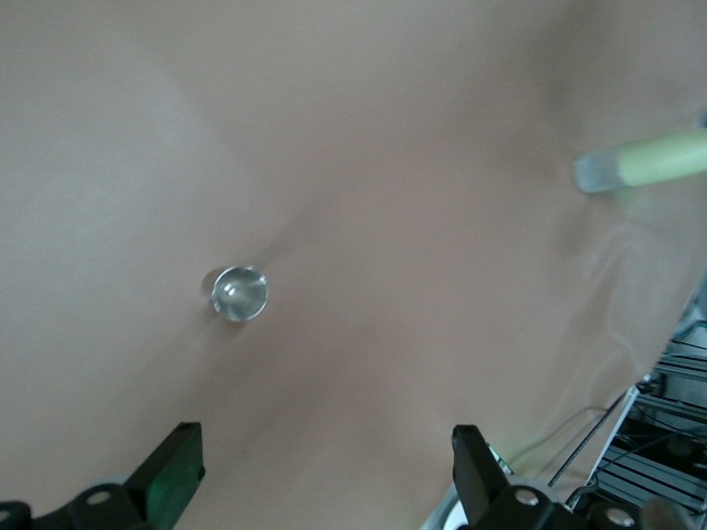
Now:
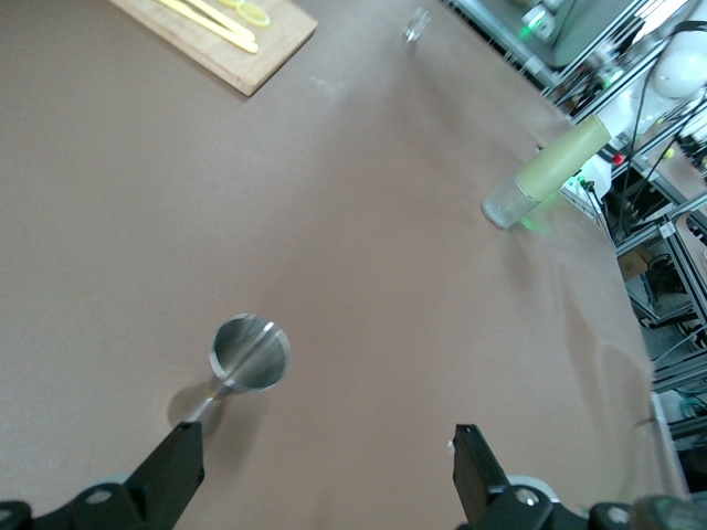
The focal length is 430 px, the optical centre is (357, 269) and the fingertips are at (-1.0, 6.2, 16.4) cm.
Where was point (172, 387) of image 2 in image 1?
[205, 268]
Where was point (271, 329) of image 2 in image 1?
[262, 283]
